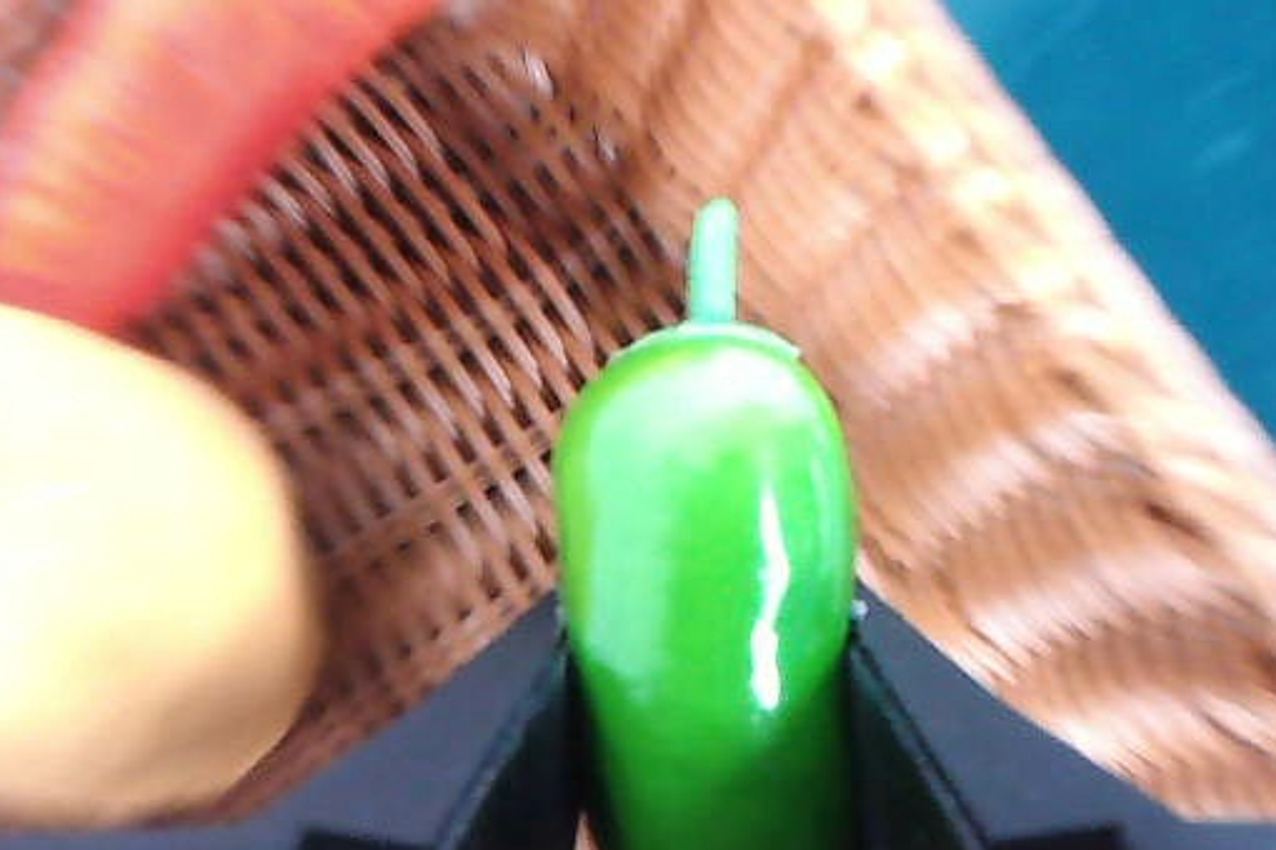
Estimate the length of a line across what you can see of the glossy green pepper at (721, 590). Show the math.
Actual size ~ 2.4 cm
Endpoints: (561, 590), (851, 590)
Apparent size = 851 - 561 = 290 px
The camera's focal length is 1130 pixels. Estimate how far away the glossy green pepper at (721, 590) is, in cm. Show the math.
Distance = focal length * actual size / apparent size = 1130 * 2.4 / 290 = 9.4 cm
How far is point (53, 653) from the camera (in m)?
0.140
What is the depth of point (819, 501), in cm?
9.2
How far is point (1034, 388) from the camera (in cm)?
15.5
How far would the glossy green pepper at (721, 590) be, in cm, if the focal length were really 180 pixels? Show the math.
Distance = focal length * actual size / apparent size = 180 * 2.4 / 290 = 1.5 cm
